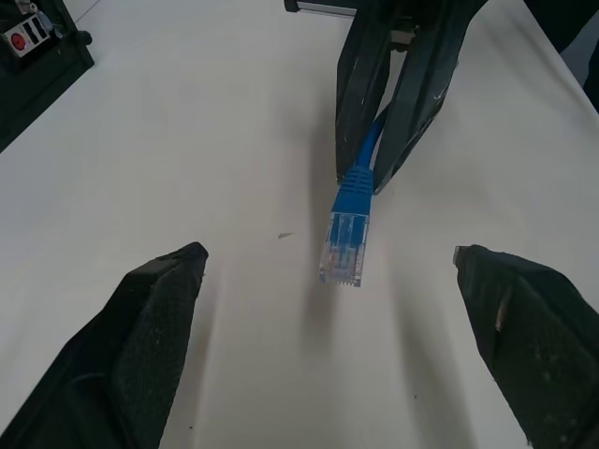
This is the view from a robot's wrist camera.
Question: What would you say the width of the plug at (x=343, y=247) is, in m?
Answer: 0.011 m.

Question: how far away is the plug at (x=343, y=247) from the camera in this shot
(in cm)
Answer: 10.8 cm.

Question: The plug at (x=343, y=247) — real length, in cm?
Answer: 3.7 cm.

